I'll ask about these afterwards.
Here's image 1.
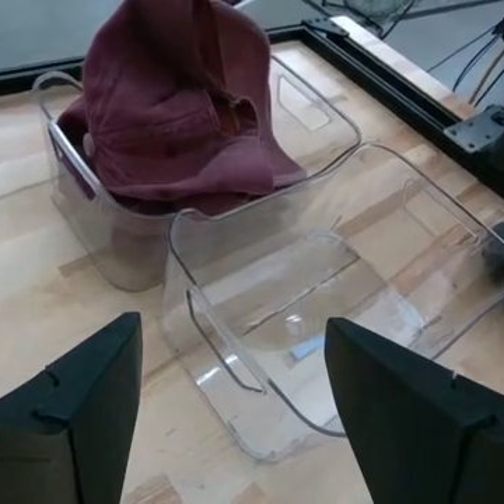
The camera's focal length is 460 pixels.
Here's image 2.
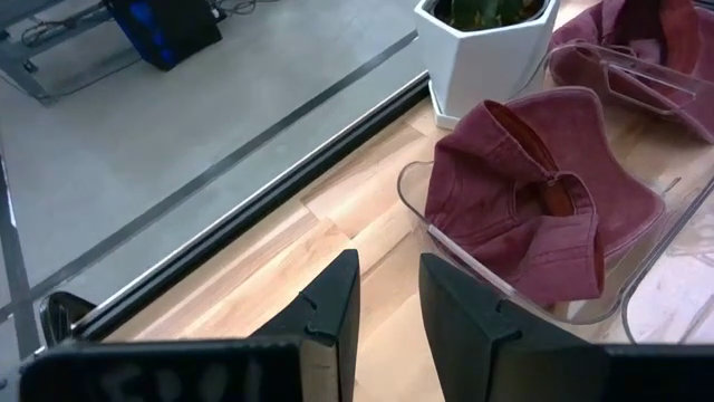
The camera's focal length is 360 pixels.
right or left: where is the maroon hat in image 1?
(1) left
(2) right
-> 1
